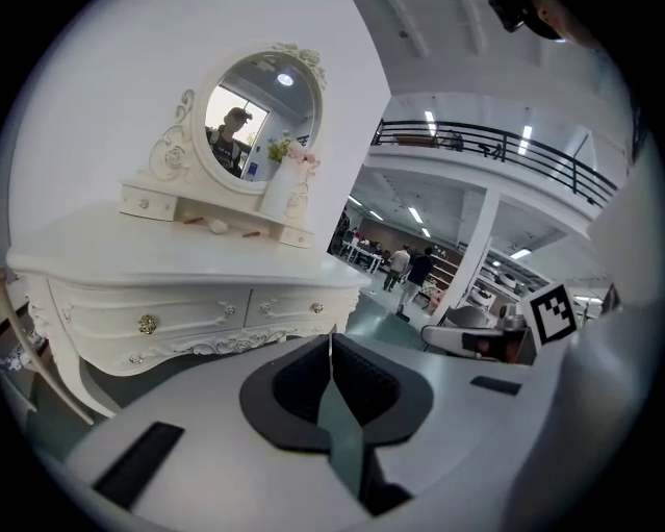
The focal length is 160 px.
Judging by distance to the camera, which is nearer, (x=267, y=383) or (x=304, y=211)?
(x=267, y=383)

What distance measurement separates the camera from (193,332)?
23.5 centimetres

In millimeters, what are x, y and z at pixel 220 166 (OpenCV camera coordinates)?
(-382, -340, 408)

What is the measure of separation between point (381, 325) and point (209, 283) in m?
2.08

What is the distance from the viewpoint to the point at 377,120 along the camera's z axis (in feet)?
2.67

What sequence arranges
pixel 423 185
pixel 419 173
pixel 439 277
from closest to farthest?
1. pixel 419 173
2. pixel 423 185
3. pixel 439 277

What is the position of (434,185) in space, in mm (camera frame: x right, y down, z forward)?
(2034, -1589, 2599)

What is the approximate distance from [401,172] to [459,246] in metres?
3.18

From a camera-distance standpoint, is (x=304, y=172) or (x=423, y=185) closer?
(x=304, y=172)

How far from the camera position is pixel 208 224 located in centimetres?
44.0

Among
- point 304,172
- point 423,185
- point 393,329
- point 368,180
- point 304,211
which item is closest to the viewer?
point 304,172

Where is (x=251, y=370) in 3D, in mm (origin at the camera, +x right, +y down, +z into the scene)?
(-38, 50, 62)

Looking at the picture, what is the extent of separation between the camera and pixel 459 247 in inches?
157.05

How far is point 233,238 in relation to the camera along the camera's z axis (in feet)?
1.40

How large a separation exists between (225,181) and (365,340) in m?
0.64

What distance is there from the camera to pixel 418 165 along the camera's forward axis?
216.6 centimetres

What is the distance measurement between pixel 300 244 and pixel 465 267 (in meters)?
2.32

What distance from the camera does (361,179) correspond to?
12.661 feet

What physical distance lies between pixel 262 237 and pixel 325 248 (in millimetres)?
489

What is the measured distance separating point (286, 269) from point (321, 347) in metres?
0.32

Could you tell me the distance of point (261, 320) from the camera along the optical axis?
1.182 feet

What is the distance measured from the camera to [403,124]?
7.586ft
